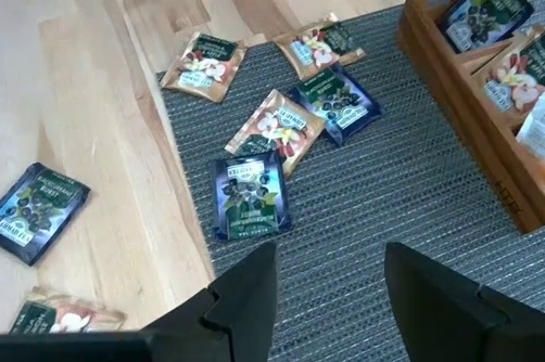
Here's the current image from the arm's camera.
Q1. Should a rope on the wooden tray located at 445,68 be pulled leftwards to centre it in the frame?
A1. yes

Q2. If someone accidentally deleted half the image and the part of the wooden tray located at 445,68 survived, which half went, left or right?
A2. left

